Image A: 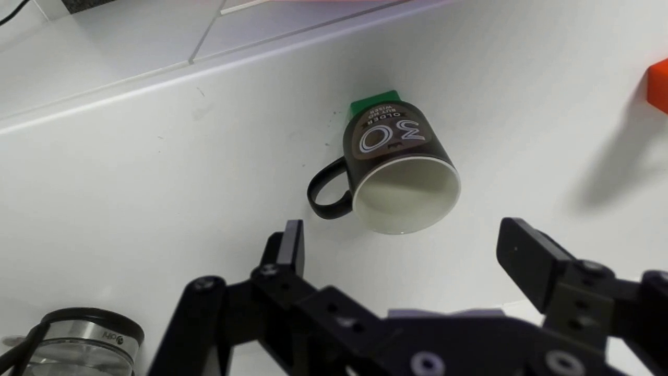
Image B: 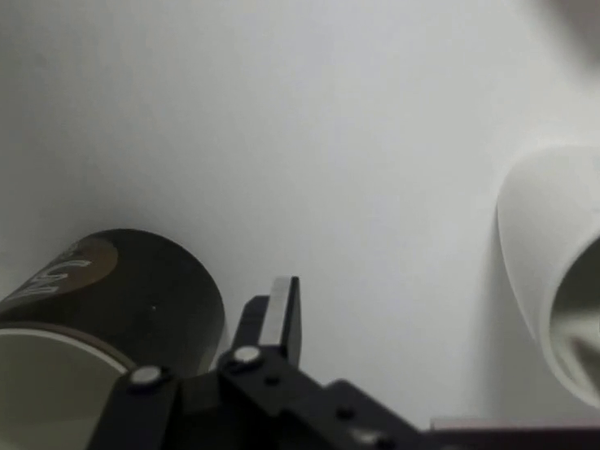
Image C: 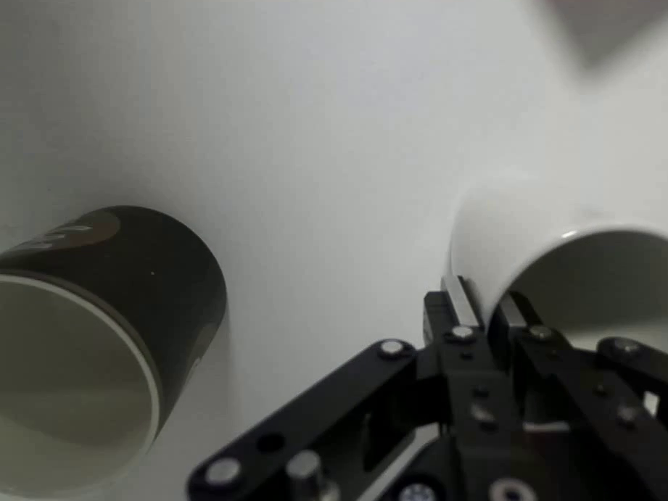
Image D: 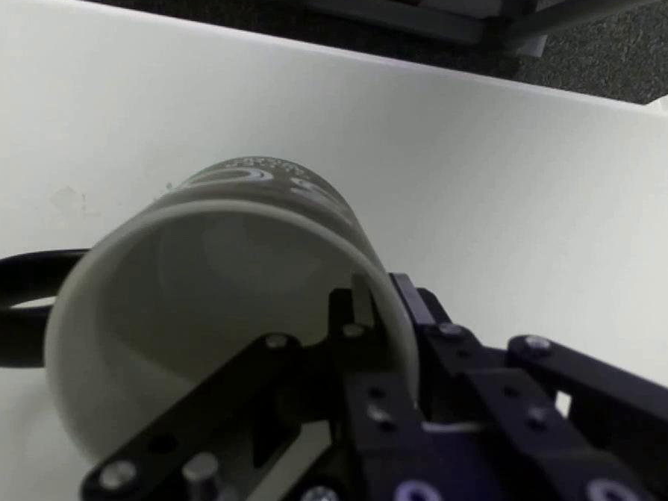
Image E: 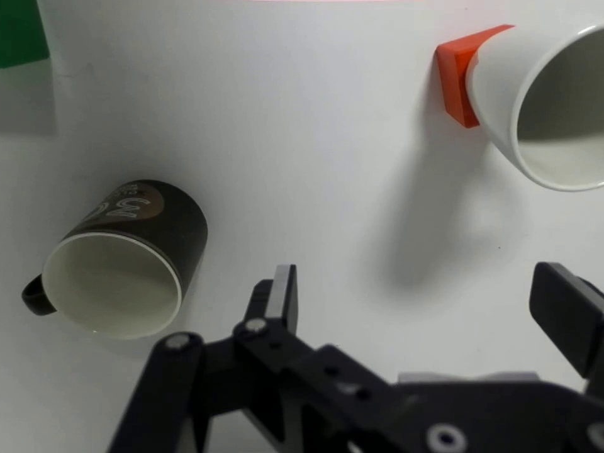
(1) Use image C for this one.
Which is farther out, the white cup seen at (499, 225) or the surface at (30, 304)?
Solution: It's the surface at (30, 304).
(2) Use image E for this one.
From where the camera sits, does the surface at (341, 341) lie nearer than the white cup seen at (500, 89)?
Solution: nope
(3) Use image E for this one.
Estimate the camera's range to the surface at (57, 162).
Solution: About 0.351 m from the camera.
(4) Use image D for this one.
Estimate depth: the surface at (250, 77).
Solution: About 0.246 m from the camera.
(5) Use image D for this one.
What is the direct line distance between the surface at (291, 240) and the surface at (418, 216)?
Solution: Around 0.087 m, point to point.
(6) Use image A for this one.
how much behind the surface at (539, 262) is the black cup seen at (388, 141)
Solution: That's about 0.155 m.
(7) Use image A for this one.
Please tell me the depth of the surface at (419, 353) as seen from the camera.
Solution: 0.073 m.
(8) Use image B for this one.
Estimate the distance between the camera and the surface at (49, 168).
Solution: I'd say 0.261 m.
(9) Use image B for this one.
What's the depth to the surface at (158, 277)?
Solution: I'd say 0.239 m.
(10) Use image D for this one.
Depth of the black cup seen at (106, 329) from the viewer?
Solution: Around 0.155 m.
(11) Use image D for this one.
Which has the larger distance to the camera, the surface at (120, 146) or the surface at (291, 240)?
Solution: The surface at (120, 146), it's more distant.
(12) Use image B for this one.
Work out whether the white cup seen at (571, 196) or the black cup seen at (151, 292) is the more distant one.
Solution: My answer is the black cup.
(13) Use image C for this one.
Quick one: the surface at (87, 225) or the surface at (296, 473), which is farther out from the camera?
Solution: The surface at (87, 225) is deeper.
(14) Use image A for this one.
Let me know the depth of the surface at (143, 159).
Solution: About 0.412 m from the camera.
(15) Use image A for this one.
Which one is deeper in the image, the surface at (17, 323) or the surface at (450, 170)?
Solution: Probably the surface at (17, 323).
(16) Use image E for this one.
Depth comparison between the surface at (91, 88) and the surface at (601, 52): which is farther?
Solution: The surface at (91, 88) is further away.
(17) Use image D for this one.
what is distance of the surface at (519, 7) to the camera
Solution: Approximately 1.031 m.
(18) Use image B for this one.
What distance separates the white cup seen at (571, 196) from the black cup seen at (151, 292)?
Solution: Close to 0.159 m.
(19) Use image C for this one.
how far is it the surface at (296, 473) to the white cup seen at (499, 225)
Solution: 0.119 m
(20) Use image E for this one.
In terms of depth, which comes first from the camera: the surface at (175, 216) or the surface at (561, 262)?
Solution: The closer one is the surface at (175, 216).
